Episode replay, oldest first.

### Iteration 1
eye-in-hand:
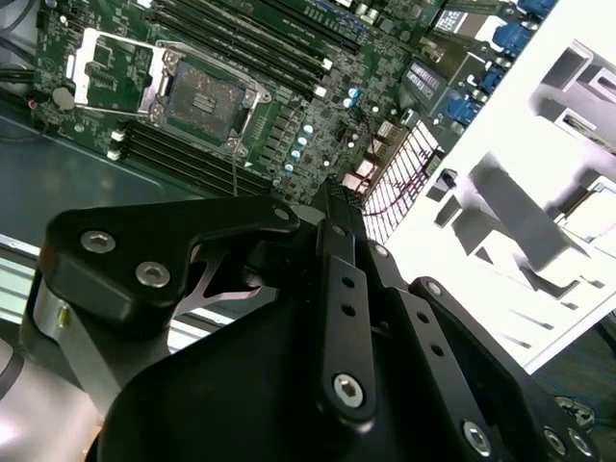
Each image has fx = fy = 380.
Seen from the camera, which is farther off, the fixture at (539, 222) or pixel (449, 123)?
fixture at (539, 222)

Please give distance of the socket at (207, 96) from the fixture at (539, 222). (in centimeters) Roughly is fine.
29

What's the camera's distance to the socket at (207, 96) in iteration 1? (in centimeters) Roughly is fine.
33

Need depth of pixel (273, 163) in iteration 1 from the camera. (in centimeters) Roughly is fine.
36


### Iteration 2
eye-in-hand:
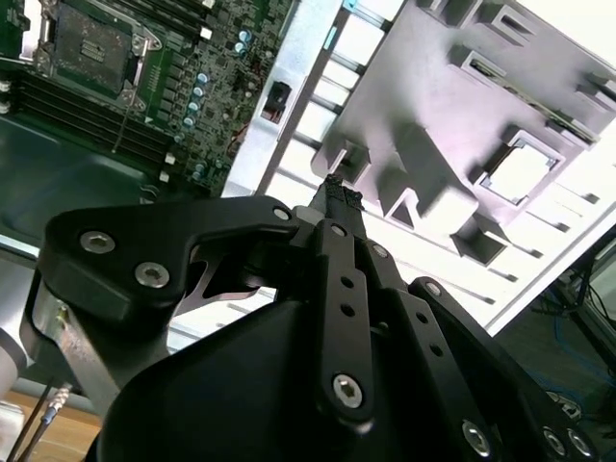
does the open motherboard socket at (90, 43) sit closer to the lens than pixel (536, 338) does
Yes


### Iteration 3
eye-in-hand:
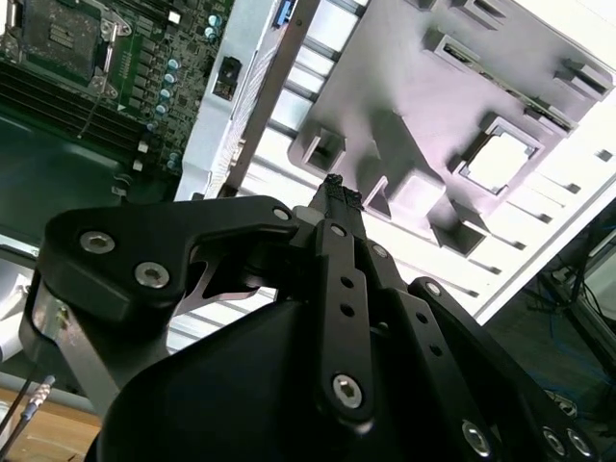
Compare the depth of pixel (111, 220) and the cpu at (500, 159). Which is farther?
cpu at (500, 159)

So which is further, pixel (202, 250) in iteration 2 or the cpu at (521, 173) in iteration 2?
cpu at (521, 173) in iteration 2

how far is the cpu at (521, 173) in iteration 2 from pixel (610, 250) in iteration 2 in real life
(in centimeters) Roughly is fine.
119

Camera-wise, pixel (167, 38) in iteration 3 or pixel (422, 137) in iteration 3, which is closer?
pixel (167, 38) in iteration 3

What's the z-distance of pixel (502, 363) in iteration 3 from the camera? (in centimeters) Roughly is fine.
10

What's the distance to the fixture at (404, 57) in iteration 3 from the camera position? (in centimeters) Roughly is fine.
32

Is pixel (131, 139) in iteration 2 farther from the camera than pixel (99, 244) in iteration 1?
Yes

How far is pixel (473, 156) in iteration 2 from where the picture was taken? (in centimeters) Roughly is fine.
37

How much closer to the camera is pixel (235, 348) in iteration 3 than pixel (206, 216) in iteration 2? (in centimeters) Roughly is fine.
3

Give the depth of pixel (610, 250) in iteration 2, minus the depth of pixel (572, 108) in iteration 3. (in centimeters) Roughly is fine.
90

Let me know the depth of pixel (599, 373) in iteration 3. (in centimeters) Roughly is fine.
173

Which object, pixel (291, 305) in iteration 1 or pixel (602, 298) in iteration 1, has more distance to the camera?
pixel (602, 298) in iteration 1

